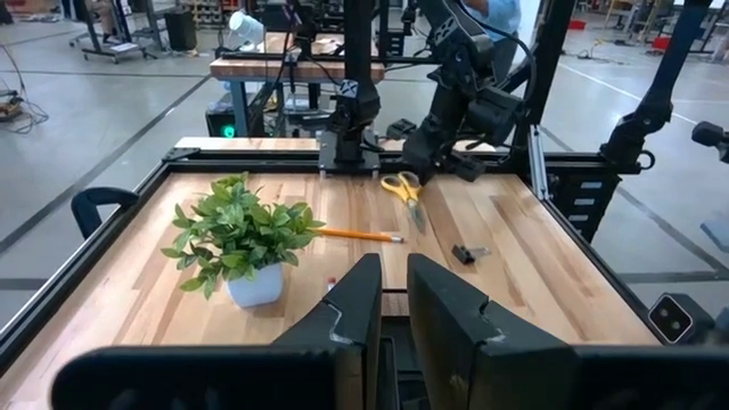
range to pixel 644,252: 199 centimeters
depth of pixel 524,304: 48 centimeters
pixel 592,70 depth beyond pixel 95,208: 441 centimeters
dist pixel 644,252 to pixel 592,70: 401 centimeters
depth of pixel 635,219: 226 centimeters
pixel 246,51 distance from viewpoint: 176 centimeters
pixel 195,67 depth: 478 centimeters
